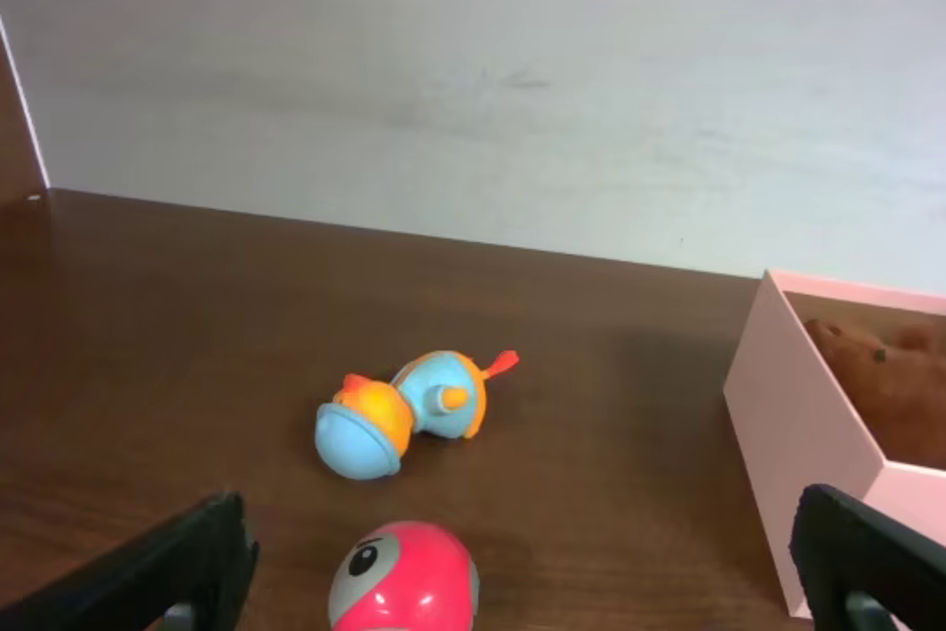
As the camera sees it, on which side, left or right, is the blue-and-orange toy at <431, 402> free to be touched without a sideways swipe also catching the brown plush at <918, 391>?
Left.
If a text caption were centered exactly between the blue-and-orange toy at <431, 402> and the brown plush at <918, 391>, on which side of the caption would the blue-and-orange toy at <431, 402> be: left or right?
Left.
